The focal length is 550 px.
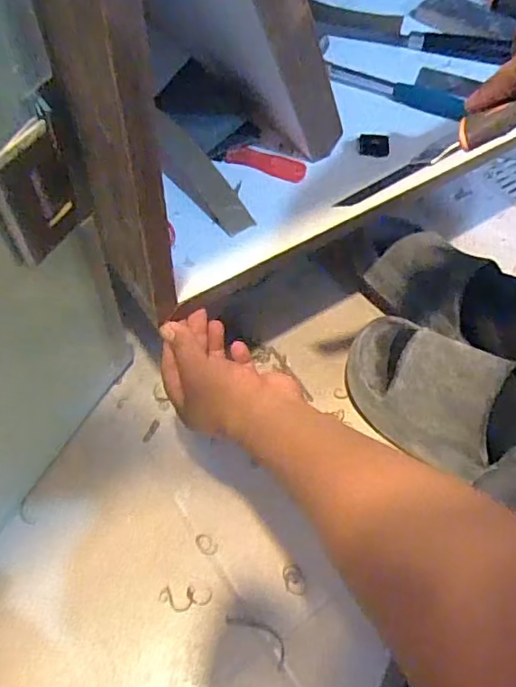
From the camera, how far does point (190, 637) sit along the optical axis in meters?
0.456

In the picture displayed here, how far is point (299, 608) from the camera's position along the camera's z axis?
1.542 ft

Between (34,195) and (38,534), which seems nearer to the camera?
(34,195)

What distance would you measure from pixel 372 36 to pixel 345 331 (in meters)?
0.380

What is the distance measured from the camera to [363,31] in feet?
2.286

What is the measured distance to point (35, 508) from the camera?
511mm

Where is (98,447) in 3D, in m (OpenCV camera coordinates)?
(-0.158, 0.104, 0.552)

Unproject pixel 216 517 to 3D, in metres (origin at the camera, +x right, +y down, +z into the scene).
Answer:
(-0.039, 0.161, 0.513)

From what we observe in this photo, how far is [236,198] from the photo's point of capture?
50.0 centimetres

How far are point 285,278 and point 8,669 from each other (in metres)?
0.464

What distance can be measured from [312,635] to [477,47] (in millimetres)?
682

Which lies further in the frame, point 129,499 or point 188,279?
point 129,499

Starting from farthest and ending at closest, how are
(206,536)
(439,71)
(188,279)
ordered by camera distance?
(439,71) > (206,536) > (188,279)

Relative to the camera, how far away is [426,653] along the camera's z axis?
0.767ft

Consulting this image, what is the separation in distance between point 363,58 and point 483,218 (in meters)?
0.282

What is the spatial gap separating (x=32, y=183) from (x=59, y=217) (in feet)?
0.117

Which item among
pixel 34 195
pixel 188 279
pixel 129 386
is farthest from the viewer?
pixel 129 386

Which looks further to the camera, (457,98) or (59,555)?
(457,98)

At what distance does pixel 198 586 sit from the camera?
47.7 cm

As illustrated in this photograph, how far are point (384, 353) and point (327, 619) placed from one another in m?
0.262

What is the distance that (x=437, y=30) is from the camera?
0.697m

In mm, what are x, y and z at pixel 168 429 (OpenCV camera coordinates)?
(-91, 87, 562)

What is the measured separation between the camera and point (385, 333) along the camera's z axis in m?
0.586
